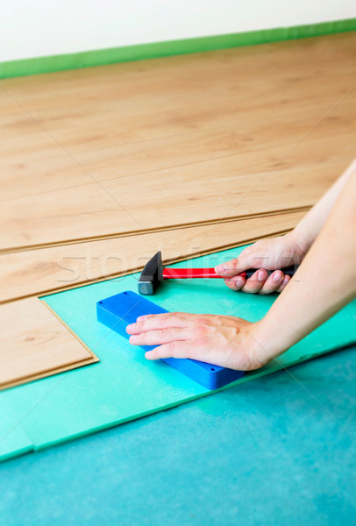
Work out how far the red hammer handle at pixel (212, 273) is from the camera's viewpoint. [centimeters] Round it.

130 cm

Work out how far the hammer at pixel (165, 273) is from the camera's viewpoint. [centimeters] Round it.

131 cm

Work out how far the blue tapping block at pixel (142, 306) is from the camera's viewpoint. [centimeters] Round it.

121 cm

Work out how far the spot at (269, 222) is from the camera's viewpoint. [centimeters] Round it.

151 cm

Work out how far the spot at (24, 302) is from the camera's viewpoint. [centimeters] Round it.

127 cm

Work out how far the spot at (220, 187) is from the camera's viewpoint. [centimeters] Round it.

165 cm

